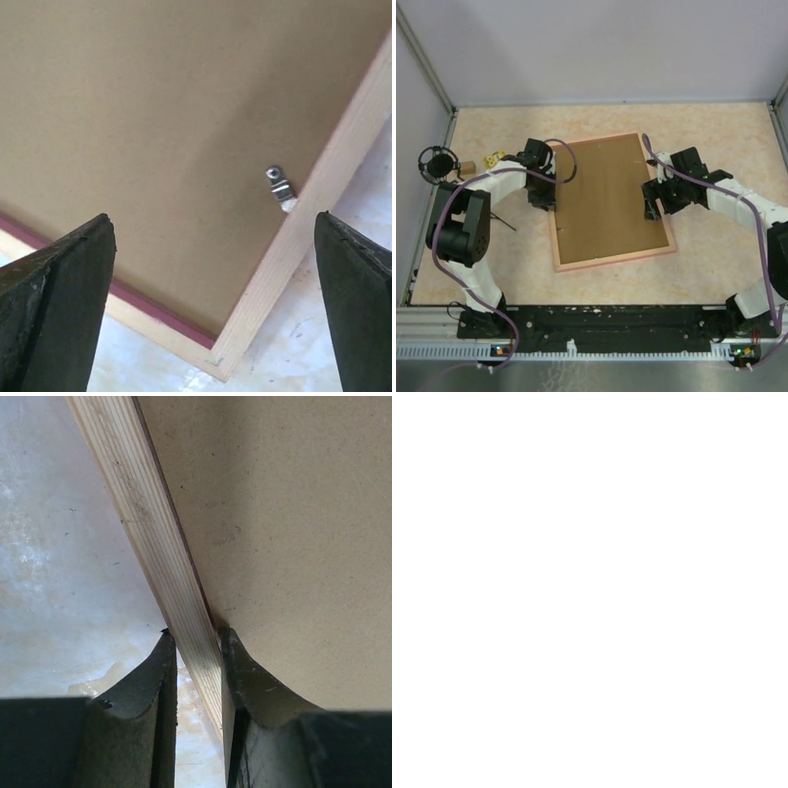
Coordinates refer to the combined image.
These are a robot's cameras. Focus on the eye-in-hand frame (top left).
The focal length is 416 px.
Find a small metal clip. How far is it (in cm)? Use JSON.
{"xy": [280, 189], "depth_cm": 19.8}
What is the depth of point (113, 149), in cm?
21.7
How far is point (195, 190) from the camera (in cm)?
21.2
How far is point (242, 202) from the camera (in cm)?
20.7
